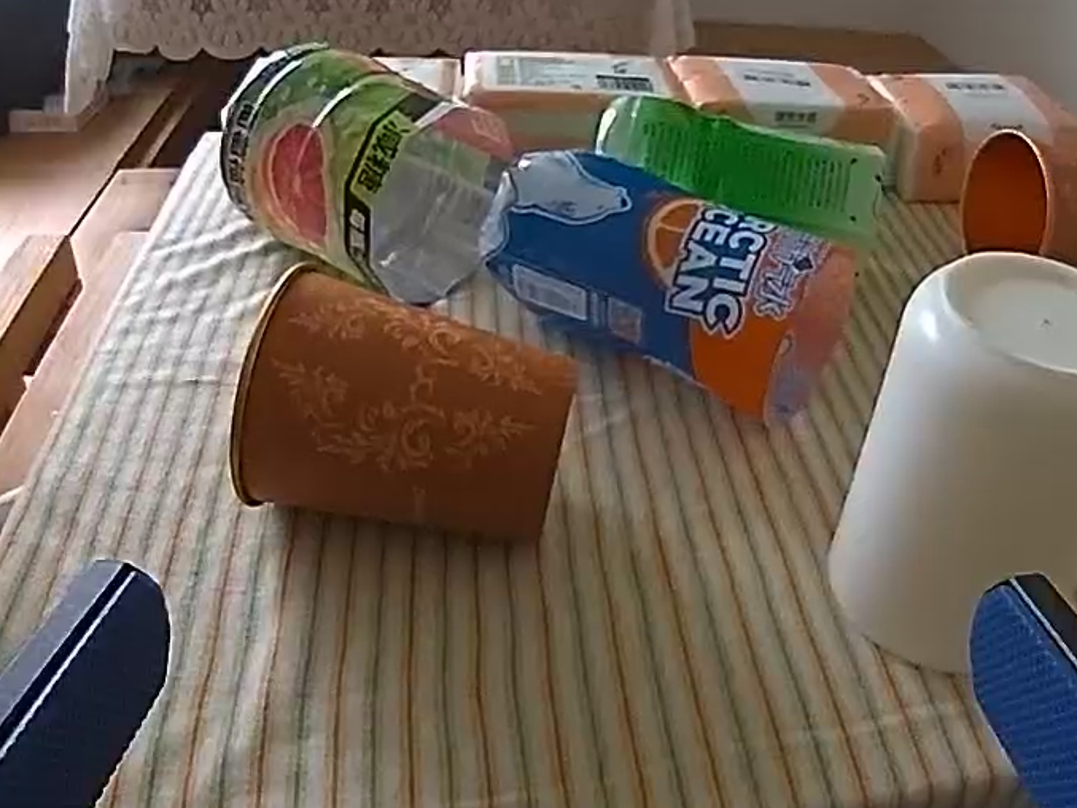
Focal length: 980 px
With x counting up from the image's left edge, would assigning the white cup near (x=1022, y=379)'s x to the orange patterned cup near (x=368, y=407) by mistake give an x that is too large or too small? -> too large
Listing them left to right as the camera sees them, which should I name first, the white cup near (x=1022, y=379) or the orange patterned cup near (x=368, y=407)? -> the orange patterned cup
